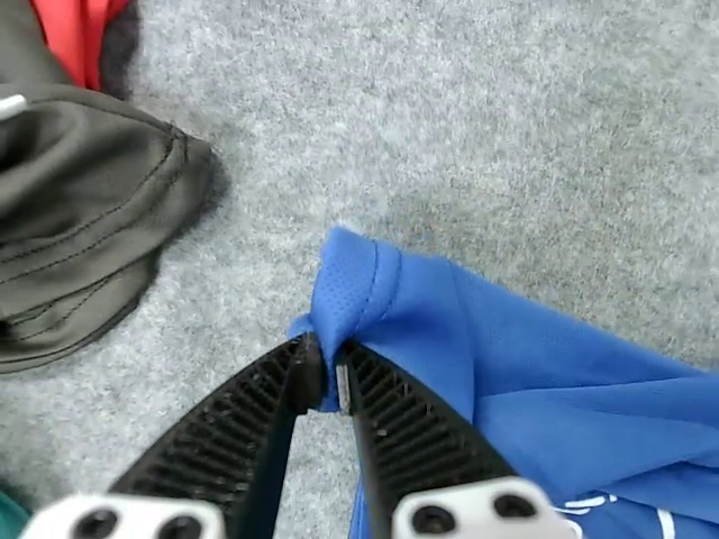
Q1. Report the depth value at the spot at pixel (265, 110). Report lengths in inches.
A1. 7.5 inches

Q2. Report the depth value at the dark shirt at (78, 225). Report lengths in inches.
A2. 6.6 inches

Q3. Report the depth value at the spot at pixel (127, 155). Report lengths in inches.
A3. 6.3 inches

